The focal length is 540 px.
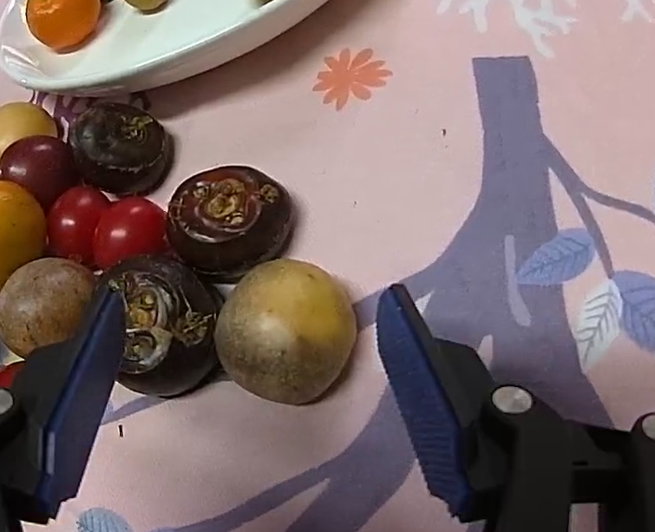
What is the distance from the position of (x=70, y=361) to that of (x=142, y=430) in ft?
0.302

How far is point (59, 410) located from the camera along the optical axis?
73 millimetres

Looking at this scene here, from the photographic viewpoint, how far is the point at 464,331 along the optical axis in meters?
0.154

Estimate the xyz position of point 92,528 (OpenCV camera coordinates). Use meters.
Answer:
(-0.073, 0.092, 0.152)

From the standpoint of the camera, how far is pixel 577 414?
13.4 cm

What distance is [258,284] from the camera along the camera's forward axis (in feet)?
0.492

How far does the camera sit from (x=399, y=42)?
0.209 meters

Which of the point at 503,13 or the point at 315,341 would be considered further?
the point at 503,13

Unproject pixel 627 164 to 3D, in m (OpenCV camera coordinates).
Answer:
(0.103, -0.029, 0.158)

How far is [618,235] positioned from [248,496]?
13.6 centimetres

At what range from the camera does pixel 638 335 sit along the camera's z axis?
0.448 feet

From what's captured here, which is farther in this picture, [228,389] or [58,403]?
[228,389]

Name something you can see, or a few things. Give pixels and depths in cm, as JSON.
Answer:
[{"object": "white oval plate", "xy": [192, 48], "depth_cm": 18.7}, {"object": "tan fruit", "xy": [285, 330], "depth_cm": 14.2}]

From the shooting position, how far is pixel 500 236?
16.3cm

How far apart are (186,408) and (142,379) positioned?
0.062ft

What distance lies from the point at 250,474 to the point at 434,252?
88 mm

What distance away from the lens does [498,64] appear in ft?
0.623

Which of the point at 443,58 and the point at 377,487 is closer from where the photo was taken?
the point at 377,487
